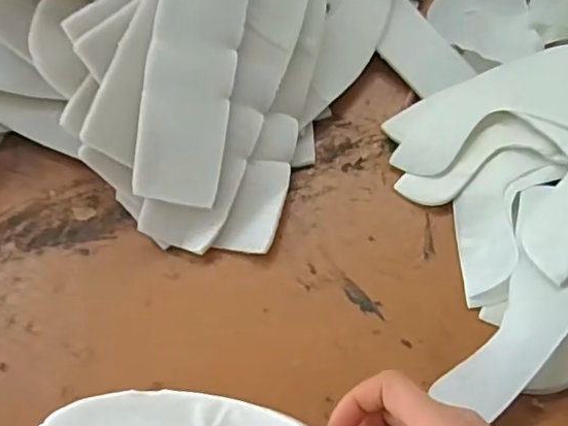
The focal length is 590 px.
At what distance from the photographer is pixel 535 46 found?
1.602 feet

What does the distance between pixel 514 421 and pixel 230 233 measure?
0.757ft

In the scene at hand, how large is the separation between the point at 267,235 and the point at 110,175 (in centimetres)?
11.5

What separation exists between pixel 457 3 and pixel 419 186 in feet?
0.656

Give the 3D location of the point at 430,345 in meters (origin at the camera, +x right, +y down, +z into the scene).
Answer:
(0.100, 0.090, 0.389)

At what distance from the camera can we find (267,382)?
0.390 metres

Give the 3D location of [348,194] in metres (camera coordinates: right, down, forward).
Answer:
(0.052, -0.013, 0.453)

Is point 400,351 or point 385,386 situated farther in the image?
point 400,351

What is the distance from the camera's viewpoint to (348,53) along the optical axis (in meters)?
0.485

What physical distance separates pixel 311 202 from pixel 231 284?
0.087 meters

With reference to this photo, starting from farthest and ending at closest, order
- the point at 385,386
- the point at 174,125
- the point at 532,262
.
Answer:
the point at 174,125, the point at 532,262, the point at 385,386

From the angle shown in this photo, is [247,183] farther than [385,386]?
Yes

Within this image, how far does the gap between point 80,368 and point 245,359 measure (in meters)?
0.107

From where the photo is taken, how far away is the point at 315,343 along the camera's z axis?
0.400 meters

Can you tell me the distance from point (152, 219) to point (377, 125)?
7.53 inches

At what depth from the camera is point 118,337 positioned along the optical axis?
40.9 centimetres

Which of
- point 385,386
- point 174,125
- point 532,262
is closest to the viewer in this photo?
point 385,386

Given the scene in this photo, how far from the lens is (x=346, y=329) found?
0.401 m

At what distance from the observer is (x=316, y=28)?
0.459m

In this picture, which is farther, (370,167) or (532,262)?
(370,167)

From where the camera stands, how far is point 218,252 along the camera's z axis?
1.433 feet

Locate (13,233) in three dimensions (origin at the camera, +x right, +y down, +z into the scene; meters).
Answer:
(-0.192, 0.016, 0.456)

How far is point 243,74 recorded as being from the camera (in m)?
0.439
